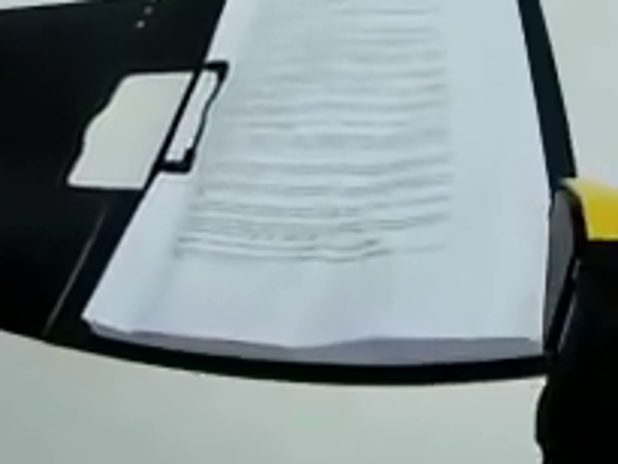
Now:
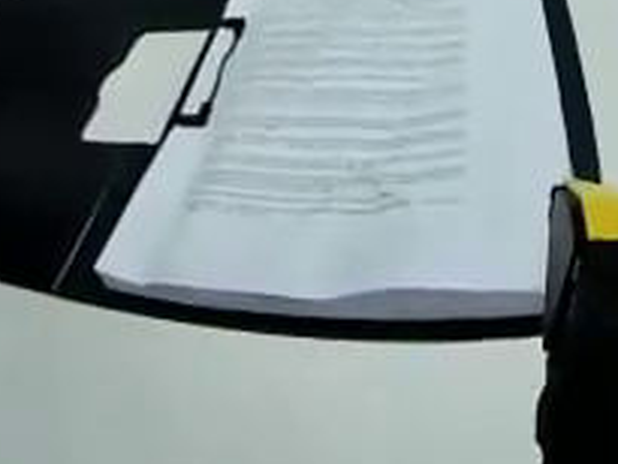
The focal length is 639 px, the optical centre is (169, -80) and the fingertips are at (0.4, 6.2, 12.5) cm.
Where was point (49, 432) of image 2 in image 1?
out of view
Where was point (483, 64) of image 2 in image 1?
[466, 107]
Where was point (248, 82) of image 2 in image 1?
[231, 128]
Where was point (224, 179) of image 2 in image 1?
[209, 226]
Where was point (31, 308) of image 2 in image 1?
[21, 353]
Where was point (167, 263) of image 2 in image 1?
[154, 311]
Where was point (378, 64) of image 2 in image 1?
[361, 109]
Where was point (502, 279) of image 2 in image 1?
[485, 326]
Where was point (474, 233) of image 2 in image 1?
[458, 280]
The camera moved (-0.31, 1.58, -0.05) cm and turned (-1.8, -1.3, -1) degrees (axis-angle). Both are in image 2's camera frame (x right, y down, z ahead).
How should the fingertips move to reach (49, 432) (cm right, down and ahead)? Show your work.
In image 1: out of view, so can't triangulate
Estimated depth ≈ 20.4 cm
Right of the camera ≈ -5.1 cm
Down from the camera ≈ 21.9 cm
From the fingertips = (right, down, depth) − fingertips = (-5.1, 21.9, 20.4) − (0.4, 6.2, 12.5) = (-5.5, 15.7, 7.9) cm
Is that point where the fingertips would close? no
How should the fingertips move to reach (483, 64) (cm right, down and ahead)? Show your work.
In image 1: (466, 107)
Lens distortion: too large to triangulate
Estimated depth ≈ 30.4 cm
Right of the camera ≈ 16.7 cm
Down from the camera ≈ 7.7 cm
From the fingertips = (right, down, depth) − fingertips = (16.7, 7.7, 30.4) − (0.4, 6.2, 12.5) = (16.3, 1.5, 17.9) cm
Is that point where the fingertips would close? no
